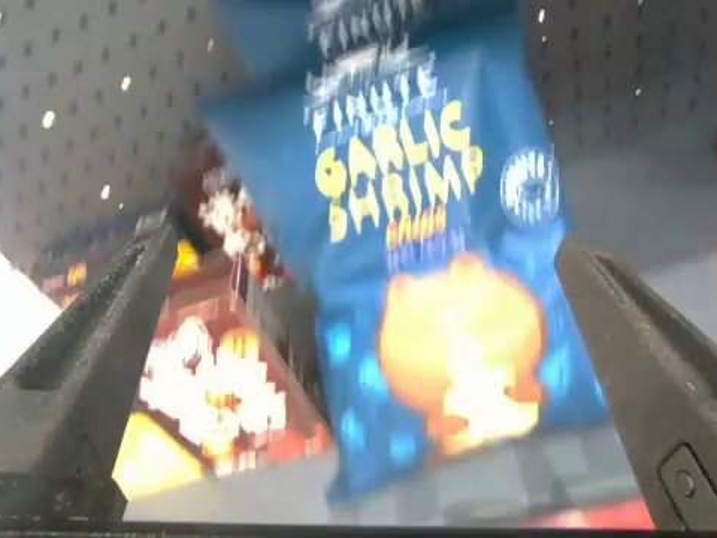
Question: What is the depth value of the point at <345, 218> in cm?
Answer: 26.9

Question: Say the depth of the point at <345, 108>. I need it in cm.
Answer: 27.3

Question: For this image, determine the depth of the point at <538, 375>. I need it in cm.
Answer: 24.7

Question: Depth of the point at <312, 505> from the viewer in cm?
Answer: 30.0

